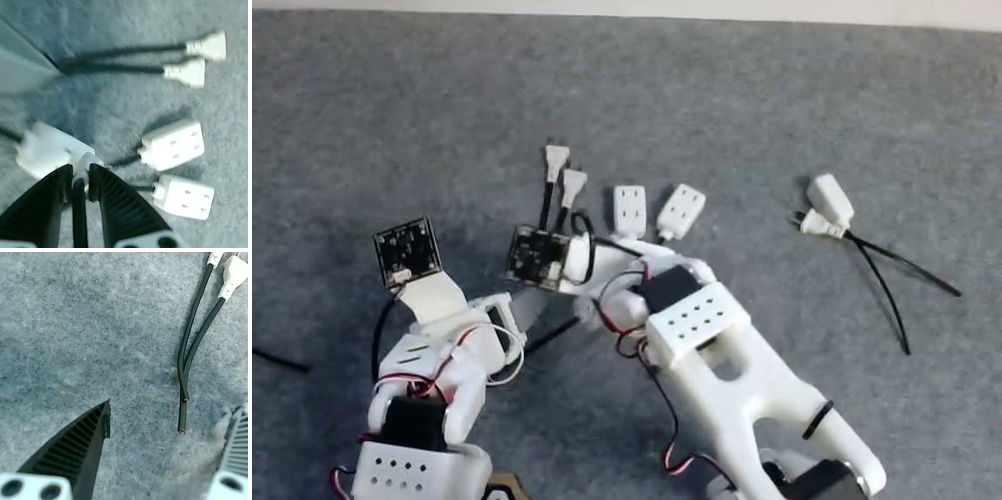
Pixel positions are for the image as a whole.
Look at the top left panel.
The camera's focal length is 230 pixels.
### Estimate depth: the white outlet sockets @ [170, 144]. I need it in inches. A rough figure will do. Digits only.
7

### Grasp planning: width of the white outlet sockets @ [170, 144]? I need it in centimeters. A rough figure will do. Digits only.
4

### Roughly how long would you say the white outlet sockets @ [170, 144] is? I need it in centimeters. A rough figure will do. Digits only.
6

